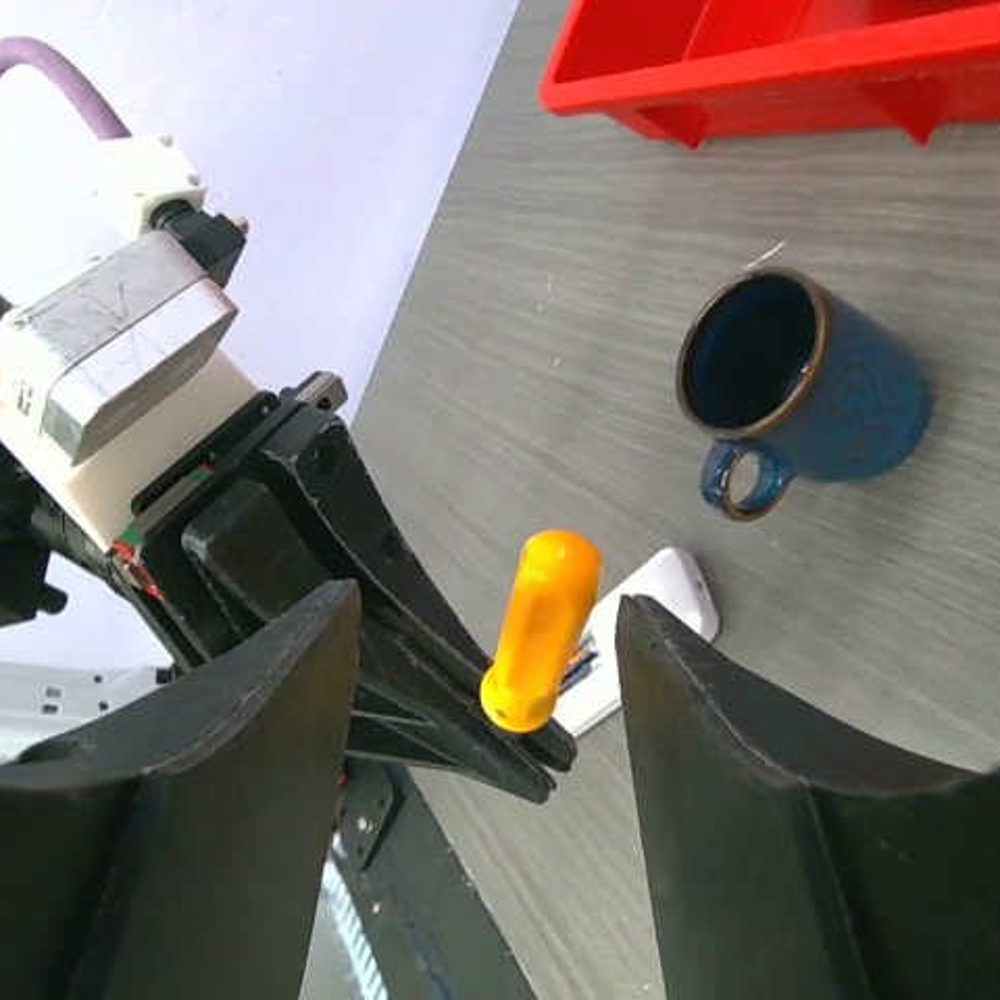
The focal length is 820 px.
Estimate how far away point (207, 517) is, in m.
0.195
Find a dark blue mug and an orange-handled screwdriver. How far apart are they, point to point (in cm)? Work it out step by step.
Dark blue mug: at (805, 386), depth ≈ 26.2 cm
Orange-handled screwdriver: at (555, 584), depth ≈ 15.1 cm
Offset across the image ≈ 10.2 cm
Depth offset = 26.2 - 15.1 = 11.1 cm
Distance = √(offset across the image² + depth offset²) = √(10.2² + 11.1²) = 15.1 cm
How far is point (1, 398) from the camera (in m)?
0.168
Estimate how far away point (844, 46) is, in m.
0.283
